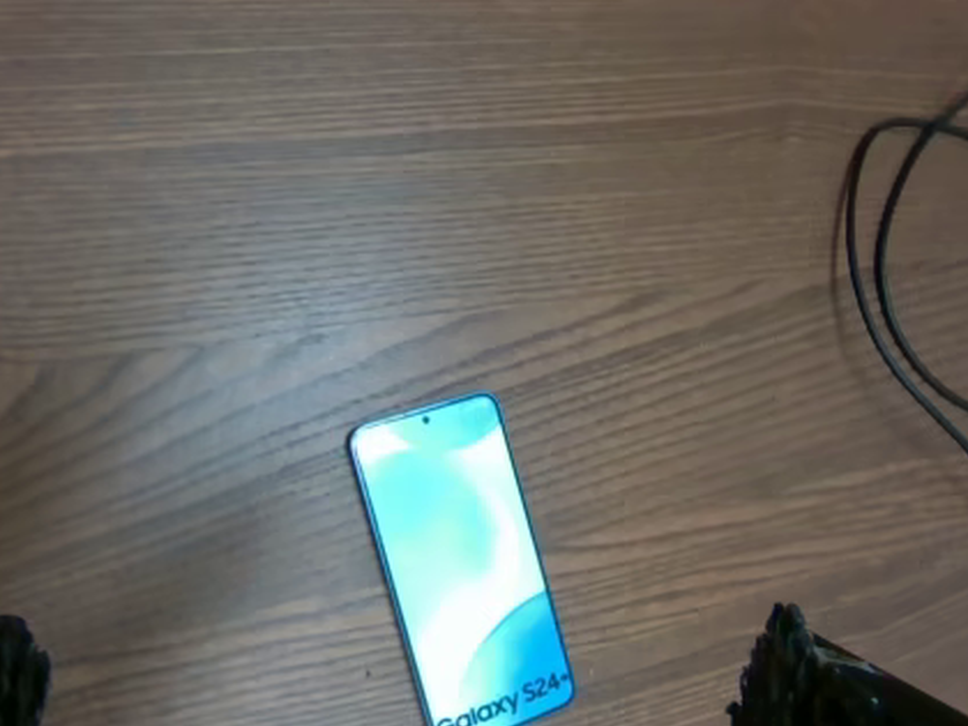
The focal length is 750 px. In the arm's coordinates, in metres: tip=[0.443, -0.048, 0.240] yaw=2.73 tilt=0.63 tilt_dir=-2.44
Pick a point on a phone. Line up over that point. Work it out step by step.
Phone: pixel (432, 452)
Where the gripper would land: (231, 523)
Gap right in the picture: about 0.090 m
Gap up in the picture: about 0.033 m
Picture right, in the arm's axes = (cos(yaw), sin(yaw)) = (cos(2.73), sin(2.73)) = (-0.916, 0.400)
Picture up, in the arm's axes = (-sin(yaw), cos(yaw)) = (-0.400, -0.916)
Move = gap right * picture right + gap up * picture up = 0.090 * (-0.916, 0.400) + 0.033 * (-0.400, -0.916) = (-0.096, 0.006) m
Target = tip + move = (0.443, -0.048) + (-0.096, 0.006) = (0.347, -0.042) m
Distance to move = sqrt((-0.096)^2 + 0.006^2) = 0.096 m
Lined up to begin with (within 0.02 m)? 0.096 >= 0.02, so no
